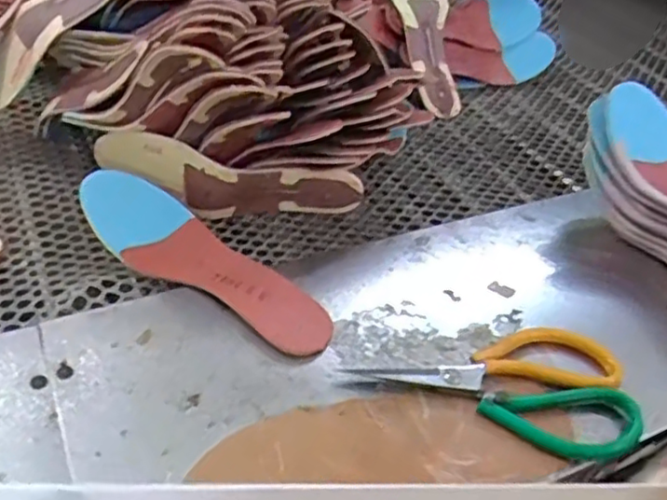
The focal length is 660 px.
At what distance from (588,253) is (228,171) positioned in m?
0.329

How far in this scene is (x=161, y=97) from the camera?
0.503 metres

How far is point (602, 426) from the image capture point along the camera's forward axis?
0.433m

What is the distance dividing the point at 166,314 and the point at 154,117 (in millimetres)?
165

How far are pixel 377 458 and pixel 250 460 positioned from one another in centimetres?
7.6

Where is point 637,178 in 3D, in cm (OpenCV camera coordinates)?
(24.6, -5.8, 53.5)

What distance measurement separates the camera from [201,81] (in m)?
0.481

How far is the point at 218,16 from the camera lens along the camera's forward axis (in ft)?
1.574

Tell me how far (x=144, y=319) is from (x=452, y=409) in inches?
8.59

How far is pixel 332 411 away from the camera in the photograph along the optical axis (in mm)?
420

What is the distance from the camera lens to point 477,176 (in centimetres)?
67.5

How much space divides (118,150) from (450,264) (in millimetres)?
291

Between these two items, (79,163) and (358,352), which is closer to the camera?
(358,352)

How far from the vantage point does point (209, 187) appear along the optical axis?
562mm

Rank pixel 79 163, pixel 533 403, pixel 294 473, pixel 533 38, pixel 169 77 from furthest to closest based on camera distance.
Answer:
pixel 533 38, pixel 79 163, pixel 169 77, pixel 533 403, pixel 294 473

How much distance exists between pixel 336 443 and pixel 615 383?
0.197 meters

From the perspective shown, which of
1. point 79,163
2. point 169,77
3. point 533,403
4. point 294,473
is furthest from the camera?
point 79,163

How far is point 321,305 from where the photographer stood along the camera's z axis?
49.1cm

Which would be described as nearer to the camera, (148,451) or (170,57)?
(148,451)

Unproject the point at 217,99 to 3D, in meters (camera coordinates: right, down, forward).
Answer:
(-0.084, -0.108, 0.477)

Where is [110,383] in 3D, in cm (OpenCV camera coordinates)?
(-14.2, 8.5, 42.2)

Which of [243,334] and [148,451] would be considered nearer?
[148,451]

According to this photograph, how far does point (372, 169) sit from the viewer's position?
25.63 inches
